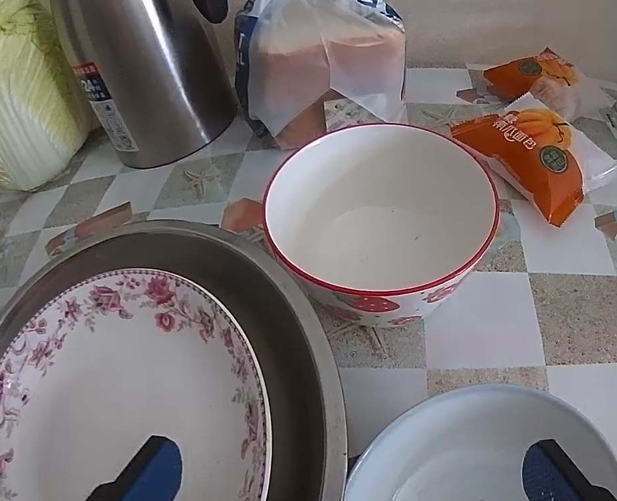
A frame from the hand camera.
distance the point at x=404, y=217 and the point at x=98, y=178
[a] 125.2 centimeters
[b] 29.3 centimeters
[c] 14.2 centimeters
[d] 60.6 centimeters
[b] 29.3 centimeters
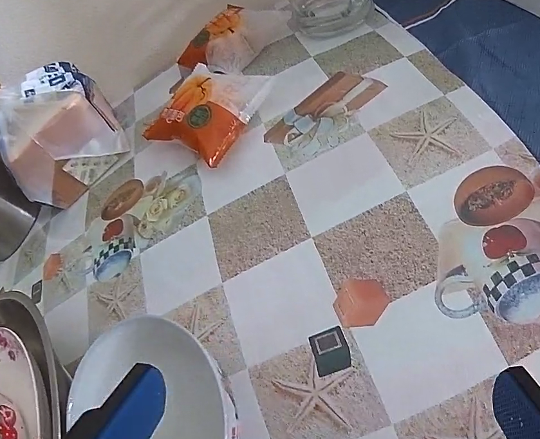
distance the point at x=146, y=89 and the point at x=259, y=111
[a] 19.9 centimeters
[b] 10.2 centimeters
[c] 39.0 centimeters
[a] 19.9 centimeters
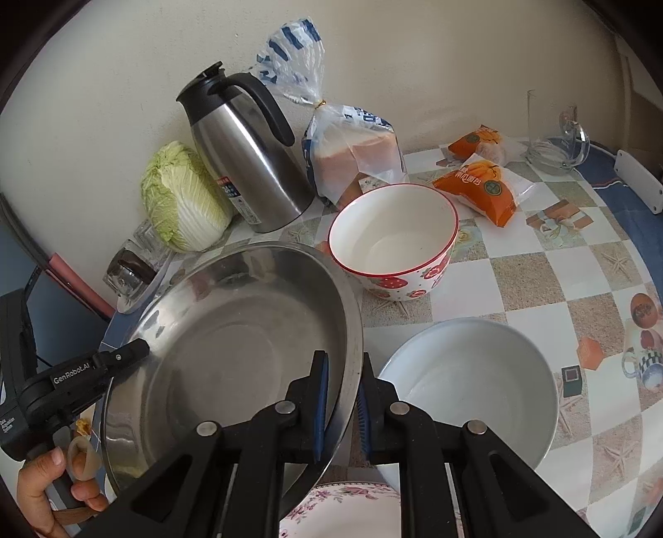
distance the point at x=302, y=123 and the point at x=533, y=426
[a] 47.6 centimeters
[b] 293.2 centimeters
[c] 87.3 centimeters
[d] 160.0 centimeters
[a] 47.6 centimeters
